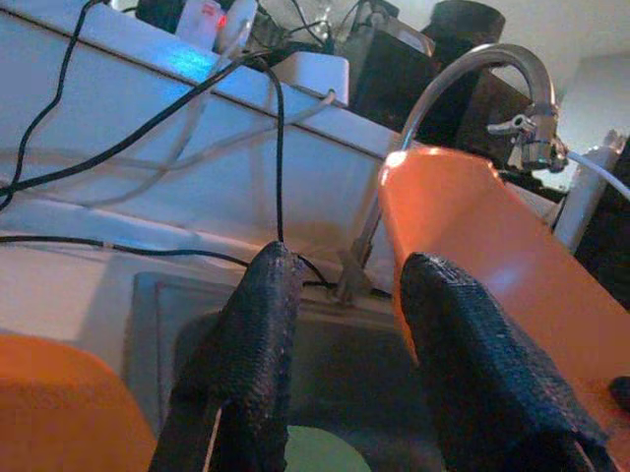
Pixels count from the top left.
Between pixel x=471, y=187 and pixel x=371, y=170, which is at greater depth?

Pixel x=371, y=170

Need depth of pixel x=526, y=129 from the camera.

~33.1 cm

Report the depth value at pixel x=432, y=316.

~7.9 cm

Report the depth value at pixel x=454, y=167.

~30.2 cm

